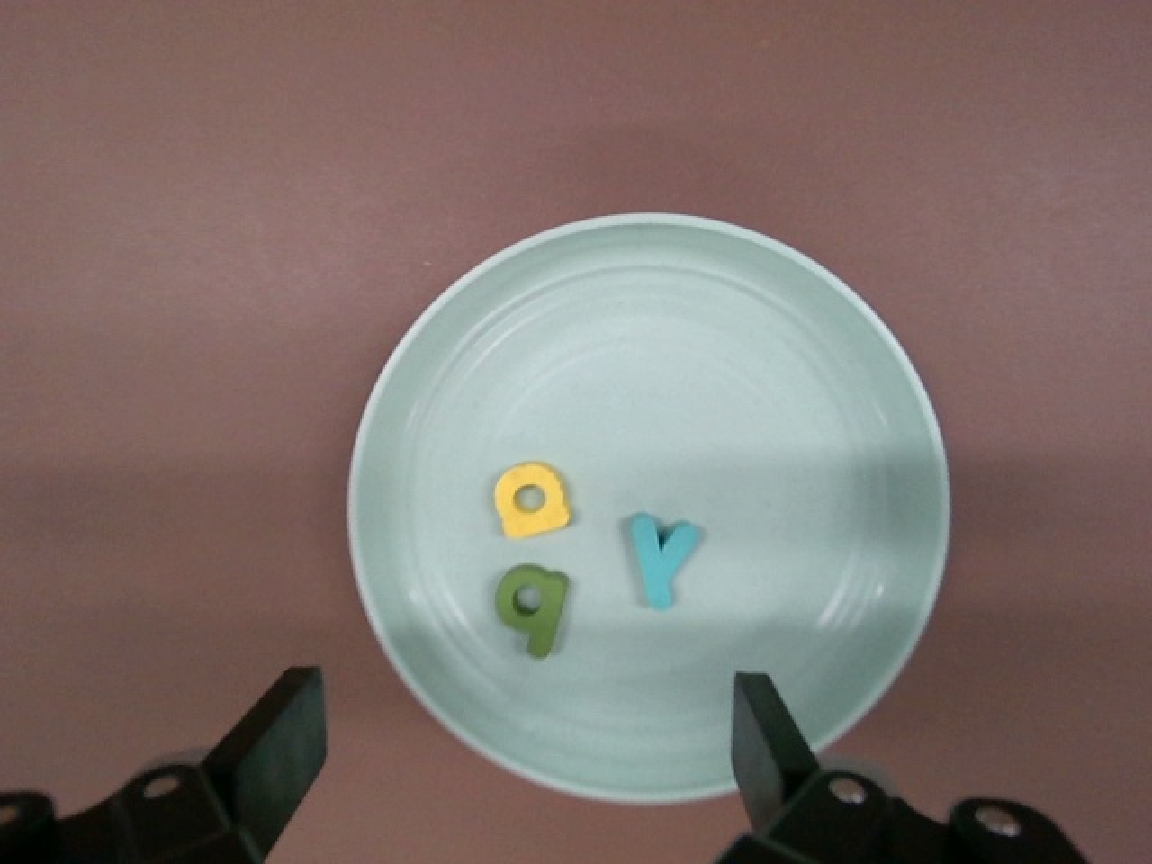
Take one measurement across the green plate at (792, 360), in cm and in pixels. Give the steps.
True size ≈ 19.7 cm
Edges: (376, 634), (918, 378)
Apparent size = √((918 − 376)² + (634 − 378)²) = 599 px
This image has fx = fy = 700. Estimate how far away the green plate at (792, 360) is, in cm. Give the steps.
Depth = focal length × true size ÷ apparent size = 700 × 19.7 ÷ 599 = 23.0 cm
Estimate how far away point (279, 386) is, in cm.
25.9
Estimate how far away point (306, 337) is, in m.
0.26
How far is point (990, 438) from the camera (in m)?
0.25
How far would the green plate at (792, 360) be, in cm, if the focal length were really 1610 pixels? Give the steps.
Depth = focal length × true size ÷ apparent size = 1610 × 19.7 ÷ 599 = 52.9 cm
